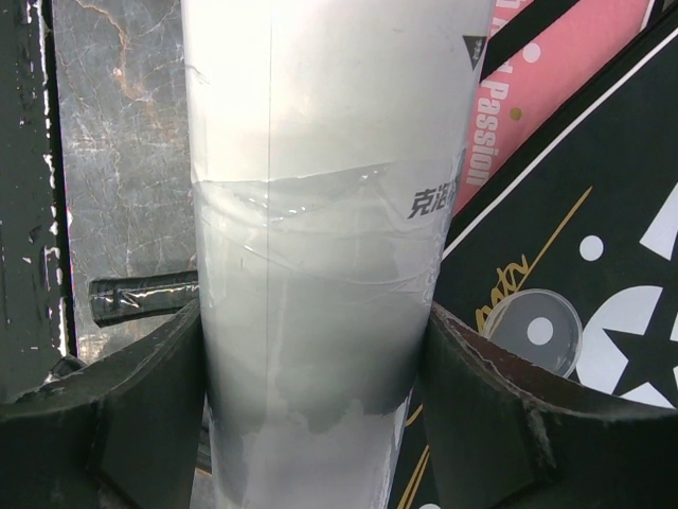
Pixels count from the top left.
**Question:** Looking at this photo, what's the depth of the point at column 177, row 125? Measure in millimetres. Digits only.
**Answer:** 322

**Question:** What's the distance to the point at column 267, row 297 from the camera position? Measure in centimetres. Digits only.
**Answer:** 9.8

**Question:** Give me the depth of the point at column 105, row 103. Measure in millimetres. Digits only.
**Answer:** 318

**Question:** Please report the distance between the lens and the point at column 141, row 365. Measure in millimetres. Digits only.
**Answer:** 88

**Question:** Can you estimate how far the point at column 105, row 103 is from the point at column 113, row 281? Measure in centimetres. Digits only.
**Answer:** 13.5

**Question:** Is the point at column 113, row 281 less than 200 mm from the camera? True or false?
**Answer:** False.

